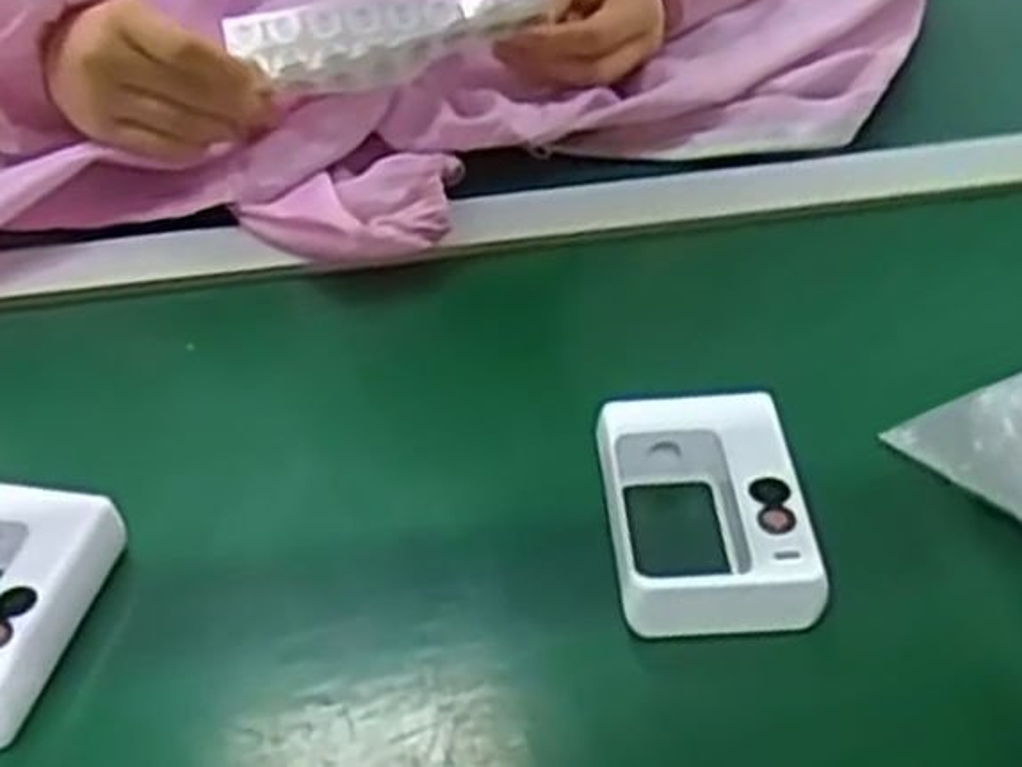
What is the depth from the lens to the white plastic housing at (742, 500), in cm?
49.1
